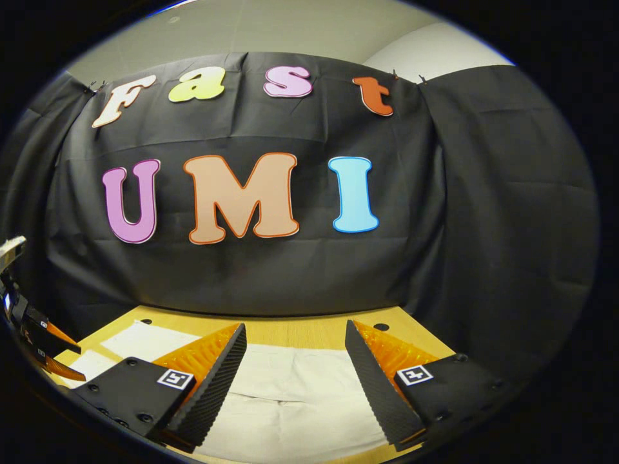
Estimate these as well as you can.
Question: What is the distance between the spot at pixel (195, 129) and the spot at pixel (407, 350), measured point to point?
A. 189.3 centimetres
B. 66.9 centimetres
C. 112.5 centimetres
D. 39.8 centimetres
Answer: B. 66.9 centimetres

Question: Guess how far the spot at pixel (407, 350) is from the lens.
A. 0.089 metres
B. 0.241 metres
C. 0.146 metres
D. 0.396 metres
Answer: A. 0.089 metres

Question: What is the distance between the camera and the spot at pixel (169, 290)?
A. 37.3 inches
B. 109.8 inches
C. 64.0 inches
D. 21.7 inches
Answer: D. 21.7 inches

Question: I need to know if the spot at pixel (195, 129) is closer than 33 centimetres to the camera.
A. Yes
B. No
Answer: B. No

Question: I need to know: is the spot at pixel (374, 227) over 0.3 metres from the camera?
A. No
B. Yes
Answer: B. Yes

